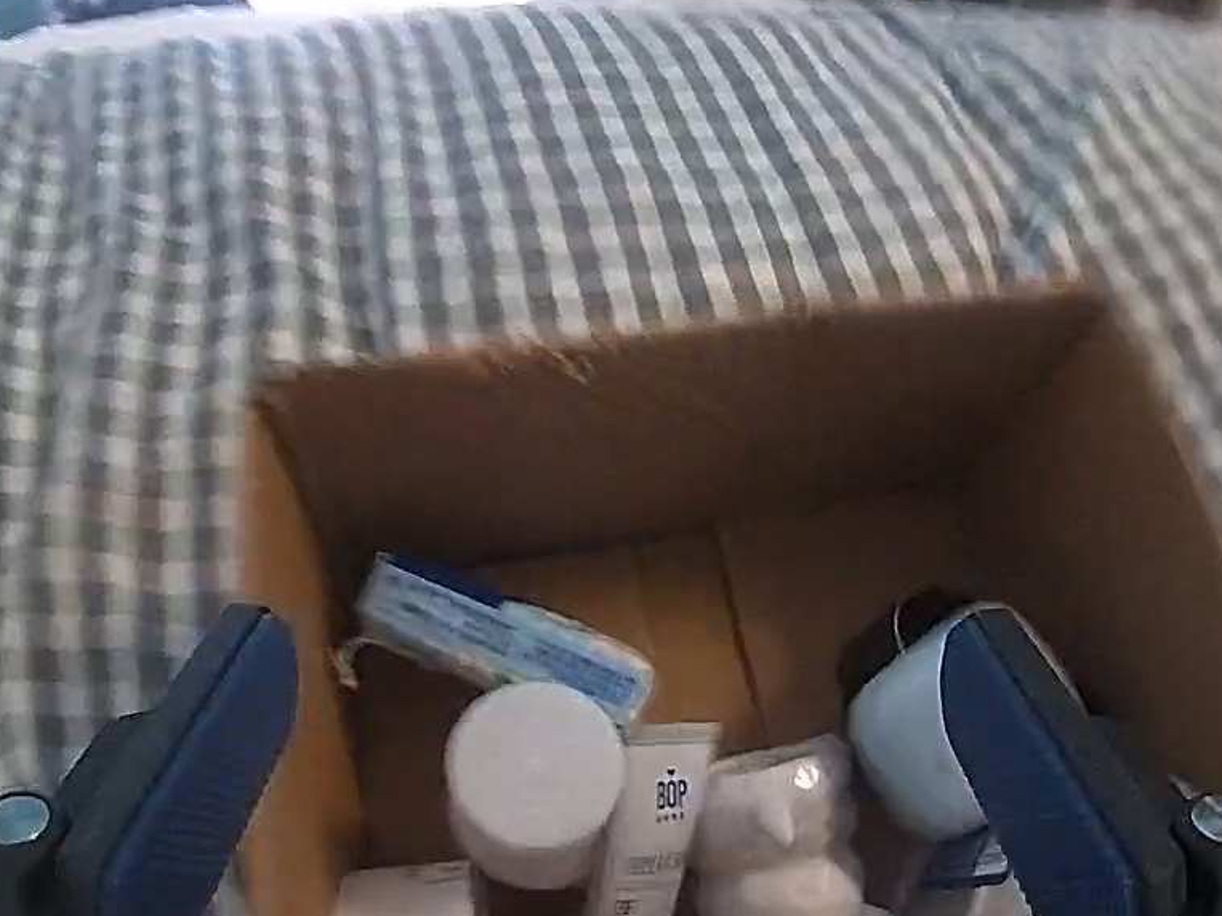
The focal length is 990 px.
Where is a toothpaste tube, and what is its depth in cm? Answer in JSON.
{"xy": [410, 609], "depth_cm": 23.4}
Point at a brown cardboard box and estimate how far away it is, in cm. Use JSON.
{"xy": [721, 494], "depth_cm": 28.8}
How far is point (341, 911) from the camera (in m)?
0.18
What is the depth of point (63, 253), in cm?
34.3
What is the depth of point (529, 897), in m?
0.23
